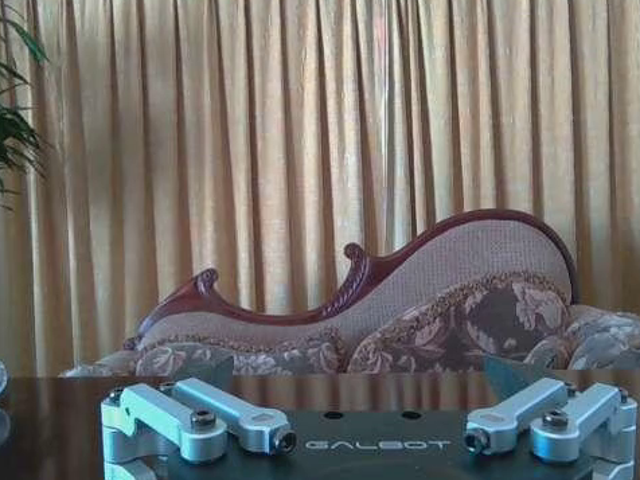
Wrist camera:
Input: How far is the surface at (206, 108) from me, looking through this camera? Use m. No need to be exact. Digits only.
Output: 2.6
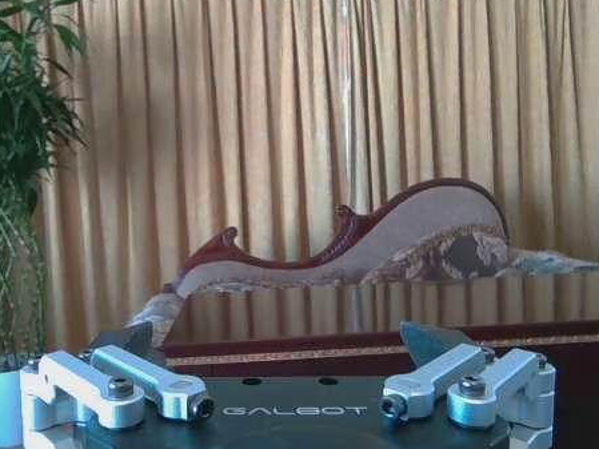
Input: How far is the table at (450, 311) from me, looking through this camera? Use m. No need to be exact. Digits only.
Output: 1.1
